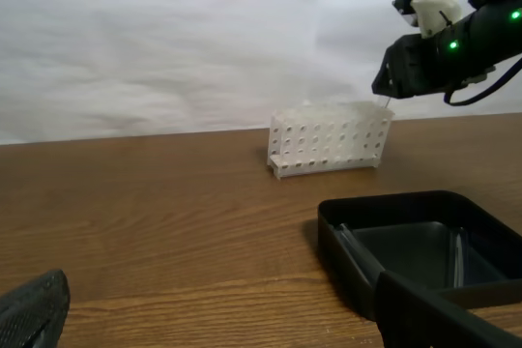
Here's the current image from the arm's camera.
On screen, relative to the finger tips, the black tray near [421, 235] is higher.
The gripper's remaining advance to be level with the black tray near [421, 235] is 24.0 centimetres.
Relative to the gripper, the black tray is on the right.
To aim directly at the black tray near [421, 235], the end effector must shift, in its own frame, down.
